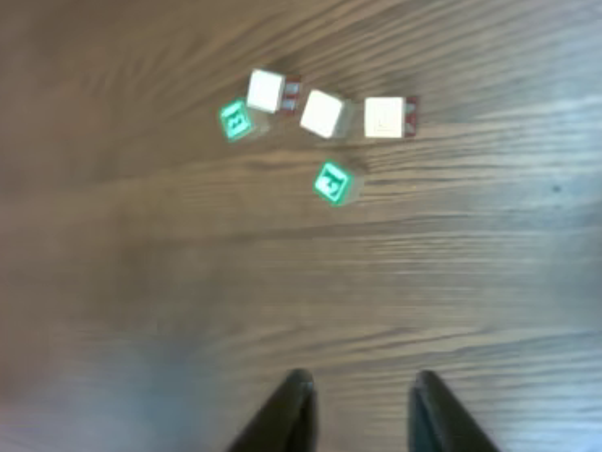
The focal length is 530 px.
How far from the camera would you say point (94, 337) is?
About 26.3 inches.
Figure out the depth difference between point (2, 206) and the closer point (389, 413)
Something like 10.6 inches.
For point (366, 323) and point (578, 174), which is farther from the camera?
point (366, 323)
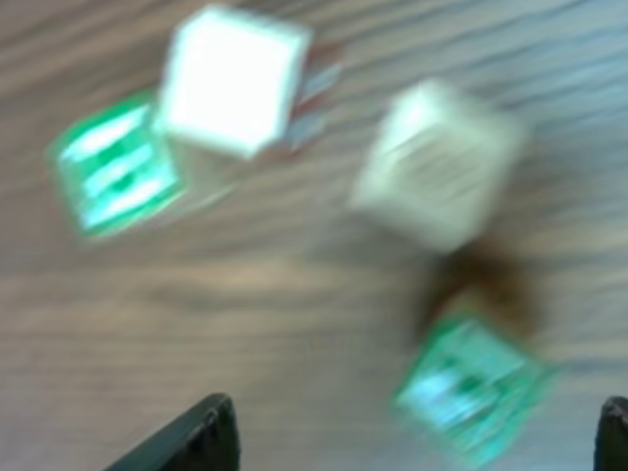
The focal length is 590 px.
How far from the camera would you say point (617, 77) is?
About 5.8 inches.
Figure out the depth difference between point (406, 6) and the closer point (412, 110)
Something like 1.1 inches.
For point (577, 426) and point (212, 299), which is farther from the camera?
point (212, 299)
